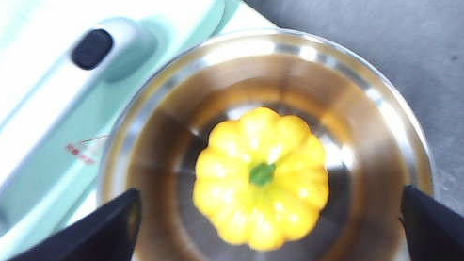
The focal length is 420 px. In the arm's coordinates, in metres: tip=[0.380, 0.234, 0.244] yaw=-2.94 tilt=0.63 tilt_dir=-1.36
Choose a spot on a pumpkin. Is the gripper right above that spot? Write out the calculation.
Pumpkin: at (262, 178)
Going straight down, the gripper lands at: (271, 206)
Gap right in the picture ≈ -0.004 m
Gap up in the picture ≈ 0.014 m
Picture right, in the arm's axes = (cos(yaw), sin(yaw)) = (cos(-2.94), sin(-2.94)) = (-0.980, -0.200)
Picture up, in the arm's axes = (-sin(yaw), cos(yaw)) = (0.200, -0.980)
Move = gap right × picture right + gap up × picture up = -0.004 × (-0.980, -0.200) + 0.014 × (0.200, -0.980) = (0.007, -0.013) m
New position = tip + move = (0.380, 0.234) + (0.007, -0.013) = (0.387, 0.221) m
Distance to move = √(0.007² + (-0.013)²) = 0.015 m
Lined up (within 0.02 m)? 0.015 < 0.02, so yes
